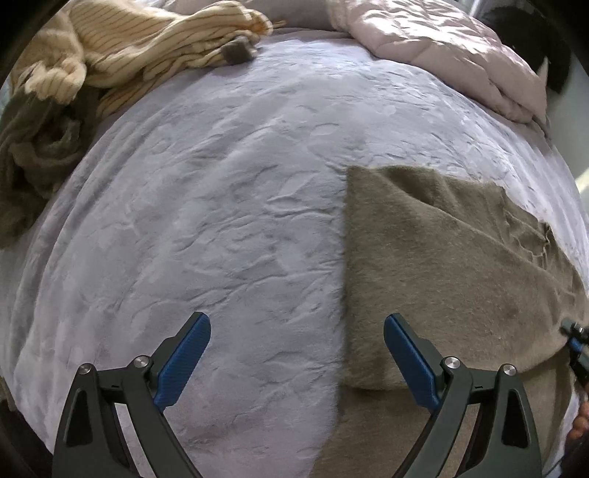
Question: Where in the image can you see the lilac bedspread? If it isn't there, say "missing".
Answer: 221,221

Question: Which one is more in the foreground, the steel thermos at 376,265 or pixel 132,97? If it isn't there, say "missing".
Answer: missing

